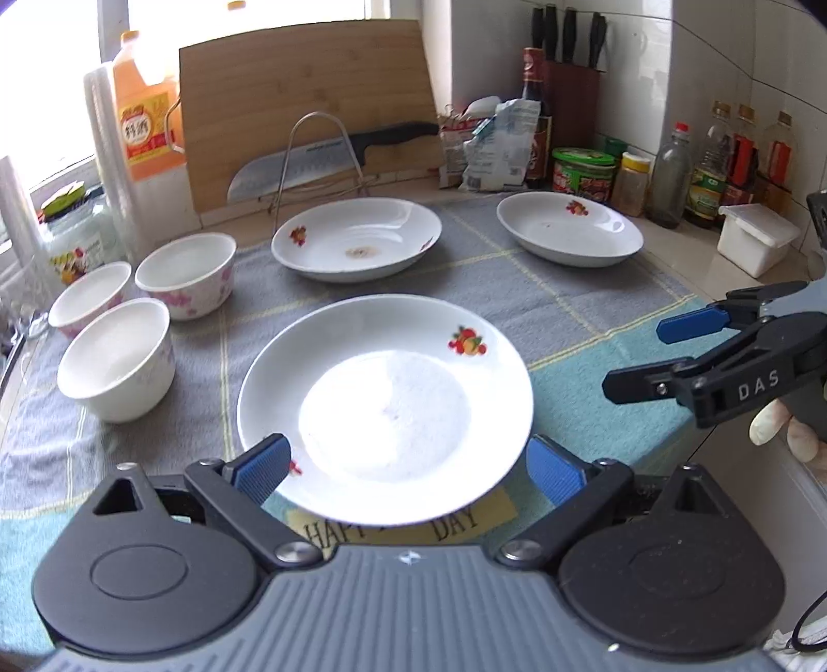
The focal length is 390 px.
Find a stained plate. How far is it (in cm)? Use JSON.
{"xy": [357, 240], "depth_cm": 42.8}
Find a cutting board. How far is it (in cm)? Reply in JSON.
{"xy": [309, 98], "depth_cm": 41.4}
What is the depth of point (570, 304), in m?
0.340
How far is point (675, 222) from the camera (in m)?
0.486
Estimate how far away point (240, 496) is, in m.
0.077
